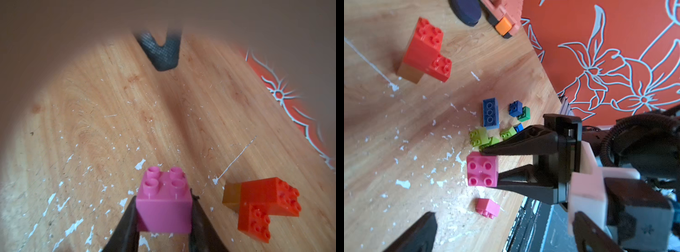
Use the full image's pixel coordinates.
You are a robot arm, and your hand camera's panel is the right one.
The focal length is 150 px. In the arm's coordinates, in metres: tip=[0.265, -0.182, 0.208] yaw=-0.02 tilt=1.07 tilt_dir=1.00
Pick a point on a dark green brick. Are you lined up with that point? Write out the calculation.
Dark green brick: at (524, 114)
Going straight down, the gripper lands at: (413, 207)
Error right in the image ~ 0.232 m
Error up in the image ~ 0.216 m
Image right, in the arm's axes = (cos(yaw), sin(yaw)) = (cos(-0.02), sin(-0.02)) = (1.000, -0.020)
Image up, in the arm's axes = (-sin(yaw), cos(yaw)) = (0.020, 1.000)
Move = error right * image right + error up * image up = 0.232 * (1.000, -0.020) + 0.216 * (0.020, 1.000) = (0.236, 0.211) m
Target = tip + move = (0.265, -0.182) + (0.236, 0.211) = (0.501, 0.029) m
Length of the move = sqrt(0.236**2 + 0.211**2) = 0.317 m
Lined up (within 0.02 m)? 0.317 >= 0.02, so no
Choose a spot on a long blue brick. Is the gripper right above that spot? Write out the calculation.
Long blue brick: at (490, 113)
Going straight down, the gripper lands at: (413, 207)
Error right in the image ~ 0.120 m
Error up in the image ~ 0.180 m
Image right, in the arm's axes = (cos(yaw), sin(yaw)) = (cos(-0.02), sin(-0.02)) = (1.000, -0.020)
Image up, in the arm's axes = (-sin(yaw), cos(yaw)) = (0.020, 1.000)
Move = error right * image right + error up * image up = 0.120 * (1.000, -0.020) + 0.180 * (0.020, 1.000) = (0.124, 0.178) m
Target = tip + move = (0.265, -0.182) + (0.124, 0.178) = (0.389, -0.004) m
Length of the move = sqrt(0.124**2 + 0.178**2) = 0.217 m
Lined up (within 0.02 m)? 0.217 >= 0.02, so no
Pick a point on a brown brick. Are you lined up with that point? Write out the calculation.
Brown brick: at (410, 72)
Going straight down, the gripper lands at: (413, 207)
Error right in the image ~ -0.049 m
Error up in the image ~ 0.183 m
Image right, in the arm's axes = (cos(yaw), sin(yaw)) = (cos(-0.02), sin(-0.02)) = (1.000, -0.020)
Image up, in the arm's axes = (-sin(yaw), cos(yaw)) = (0.020, 1.000)
Move = error right * image right + error up * image up = -0.049 * (1.000, -0.020) + 0.183 * (0.020, 1.000) = (-0.045, 0.184) m
Target = tip + move = (0.265, -0.182) + (-0.045, 0.184) = (0.220, 0.002) m
Length of the move = sqrt((-0.045)**2 + 0.184**2) = 0.189 m
Lined up (within 0.02 m)? 0.189 >= 0.02, so no
